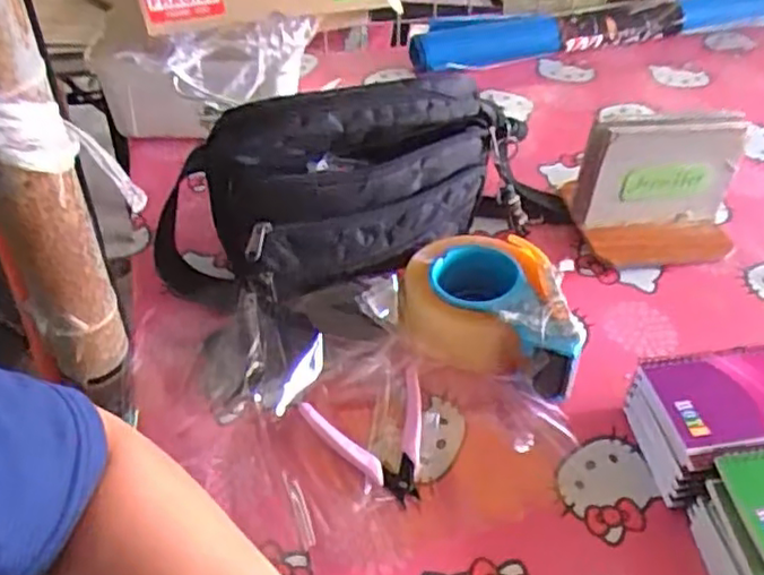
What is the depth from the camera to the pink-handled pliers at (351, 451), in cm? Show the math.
Edges: (405, 369), (404, 505)
Real span across the line of sight ~ 10.5 cm
Span in the image = sqrt((405 - 404)**2 + (505 - 369)**2) = 136 px
Focal length ~ 740 px
Distance = focal length * real span / span in the image = 740 * 10.5 / 136 = 57.1 cm
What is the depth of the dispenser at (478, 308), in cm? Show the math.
Edges: (401, 333), (578, 333)
Real span across the line of sight ~ 15.3 cm
Span in the image = 578 - 401 = 177 px
Distance = focal length * real span / span in the image = 740 * 15.3 / 177 = 64.0 cm
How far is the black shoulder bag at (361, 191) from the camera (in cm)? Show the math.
Edges: (159, 215), (526, 135)
Real span across the line of sight ~ 33.8 cm
Span in the image = sqrt((526 - 159)**2 + (215 - 135)**2) = 376 px
Distance = focal length * real span / span in the image = 740 * 33.8 / 376 = 66.5 cm
